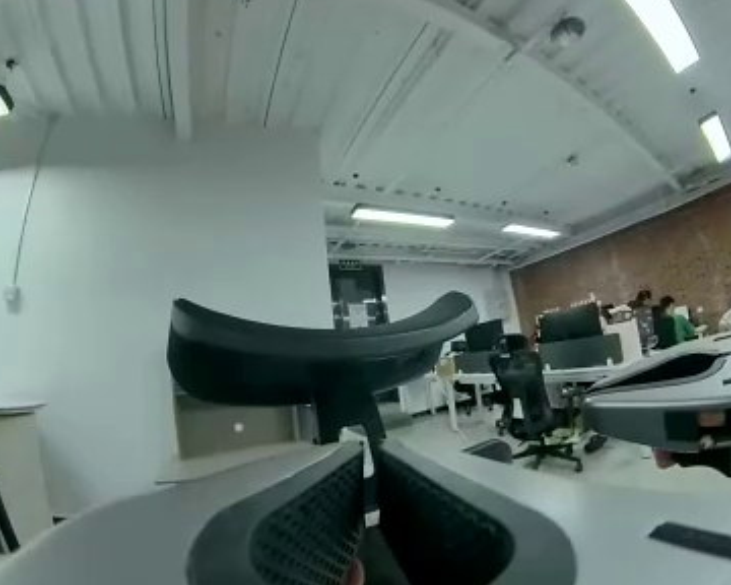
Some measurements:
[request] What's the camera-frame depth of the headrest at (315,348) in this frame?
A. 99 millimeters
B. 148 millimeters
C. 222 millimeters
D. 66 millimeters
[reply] C
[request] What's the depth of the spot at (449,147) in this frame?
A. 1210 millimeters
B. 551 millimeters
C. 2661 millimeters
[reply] C
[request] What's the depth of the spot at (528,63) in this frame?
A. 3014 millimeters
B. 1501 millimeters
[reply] B
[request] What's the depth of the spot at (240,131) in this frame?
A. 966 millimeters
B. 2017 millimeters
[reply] B
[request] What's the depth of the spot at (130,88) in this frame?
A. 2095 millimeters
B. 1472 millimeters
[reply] B
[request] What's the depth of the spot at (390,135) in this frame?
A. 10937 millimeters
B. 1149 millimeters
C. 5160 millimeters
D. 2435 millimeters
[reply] D
